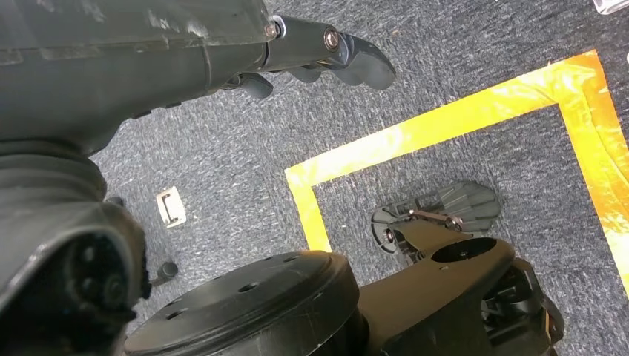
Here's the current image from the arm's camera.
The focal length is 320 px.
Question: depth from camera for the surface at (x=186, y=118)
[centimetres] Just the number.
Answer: 72.4

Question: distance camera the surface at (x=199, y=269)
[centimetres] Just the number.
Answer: 76.6

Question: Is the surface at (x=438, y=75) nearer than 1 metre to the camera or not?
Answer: Yep.

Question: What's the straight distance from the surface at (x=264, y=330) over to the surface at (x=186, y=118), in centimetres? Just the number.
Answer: 71.1

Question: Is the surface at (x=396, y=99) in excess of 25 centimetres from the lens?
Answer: Yep.

